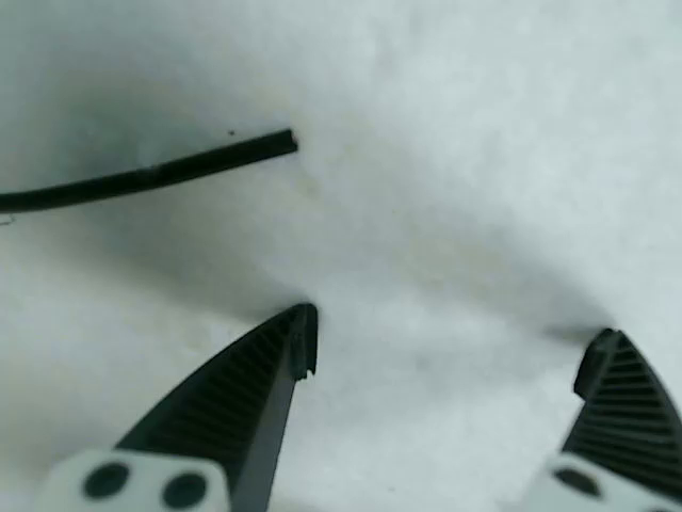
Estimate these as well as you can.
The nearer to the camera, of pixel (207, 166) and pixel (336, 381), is pixel (207, 166).
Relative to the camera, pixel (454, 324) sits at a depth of 5.1 inches.
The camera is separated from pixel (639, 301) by 4.8 inches.
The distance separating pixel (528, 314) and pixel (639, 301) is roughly 1.1 inches.
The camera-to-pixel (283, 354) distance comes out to 4.2 inches.
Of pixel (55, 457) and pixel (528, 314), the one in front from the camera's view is pixel (528, 314).
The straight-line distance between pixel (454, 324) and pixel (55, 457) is 6.0 inches.
